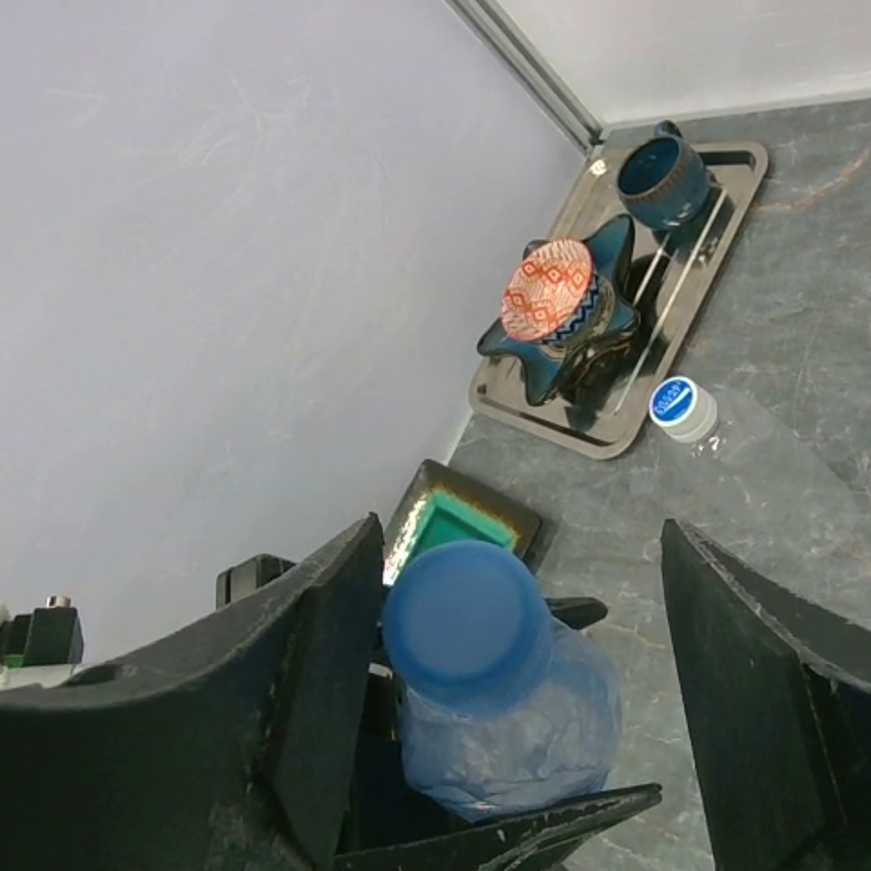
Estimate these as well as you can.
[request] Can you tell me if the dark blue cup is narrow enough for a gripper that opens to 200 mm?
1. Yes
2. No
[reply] 1
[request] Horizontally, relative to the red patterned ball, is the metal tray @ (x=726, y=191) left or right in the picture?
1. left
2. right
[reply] 2
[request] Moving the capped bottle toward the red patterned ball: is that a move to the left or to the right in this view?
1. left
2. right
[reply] 1
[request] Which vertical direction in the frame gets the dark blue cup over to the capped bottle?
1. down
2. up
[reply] 1
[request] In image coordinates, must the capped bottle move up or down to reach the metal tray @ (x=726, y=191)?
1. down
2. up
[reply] 2
